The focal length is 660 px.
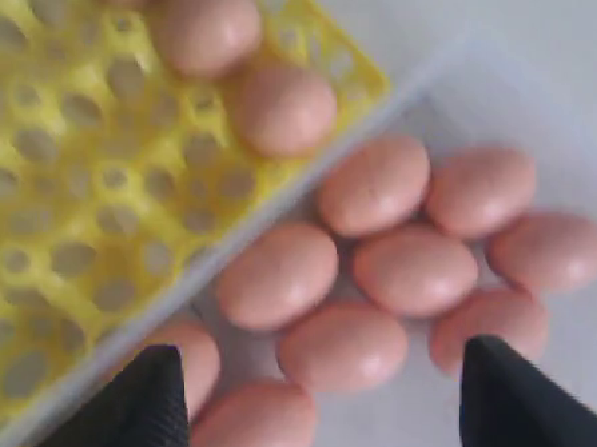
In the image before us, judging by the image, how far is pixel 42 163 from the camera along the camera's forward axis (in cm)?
26.8

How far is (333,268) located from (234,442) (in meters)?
0.082

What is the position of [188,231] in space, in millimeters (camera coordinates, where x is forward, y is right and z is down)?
(270, -45, 3)

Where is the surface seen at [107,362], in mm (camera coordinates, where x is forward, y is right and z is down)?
(278, -79, 58)

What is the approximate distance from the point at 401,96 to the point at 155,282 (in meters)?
0.156

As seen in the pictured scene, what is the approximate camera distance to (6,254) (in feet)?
0.836

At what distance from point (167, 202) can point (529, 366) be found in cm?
19.3

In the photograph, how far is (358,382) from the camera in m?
0.281

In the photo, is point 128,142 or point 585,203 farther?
point 585,203

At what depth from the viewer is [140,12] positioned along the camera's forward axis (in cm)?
26.7

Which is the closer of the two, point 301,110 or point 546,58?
point 301,110

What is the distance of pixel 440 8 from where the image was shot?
1.134 feet

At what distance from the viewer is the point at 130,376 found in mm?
103

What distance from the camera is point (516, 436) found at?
0.305ft

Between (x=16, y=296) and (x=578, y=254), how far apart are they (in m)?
0.240

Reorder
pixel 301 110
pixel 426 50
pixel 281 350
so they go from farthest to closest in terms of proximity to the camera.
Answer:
pixel 426 50 → pixel 281 350 → pixel 301 110

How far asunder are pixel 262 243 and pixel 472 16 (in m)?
0.174

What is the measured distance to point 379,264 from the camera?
290 millimetres

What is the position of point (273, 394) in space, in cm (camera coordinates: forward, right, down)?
(28.2, -1.1, 7.2)

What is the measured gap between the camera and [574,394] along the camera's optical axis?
1.119 ft

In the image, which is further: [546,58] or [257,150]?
[546,58]

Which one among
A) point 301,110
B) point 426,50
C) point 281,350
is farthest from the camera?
point 426,50

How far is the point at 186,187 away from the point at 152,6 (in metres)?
0.076
